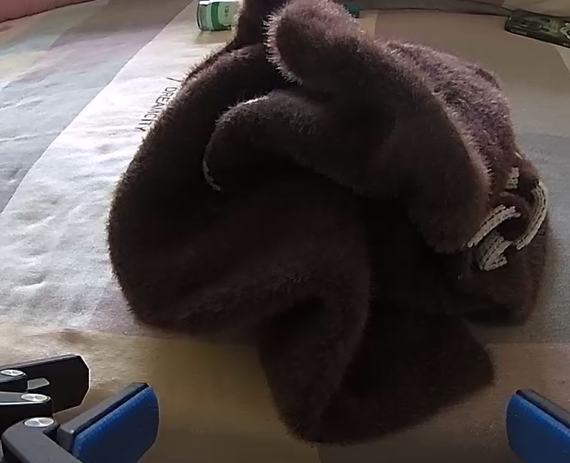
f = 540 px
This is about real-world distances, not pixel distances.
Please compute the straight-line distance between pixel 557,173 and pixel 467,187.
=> around 24 cm
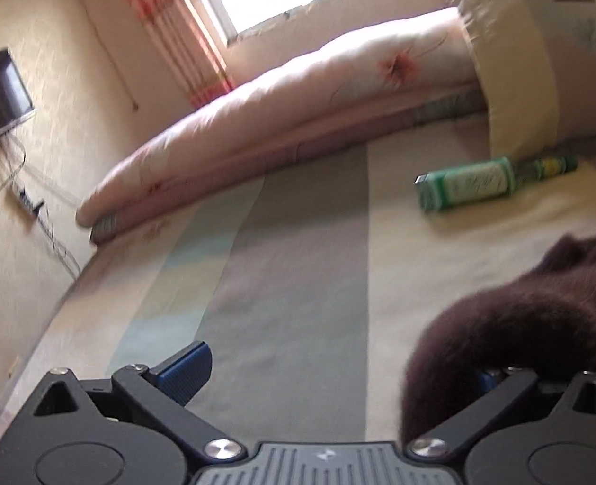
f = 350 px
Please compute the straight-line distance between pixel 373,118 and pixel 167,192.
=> around 54 cm
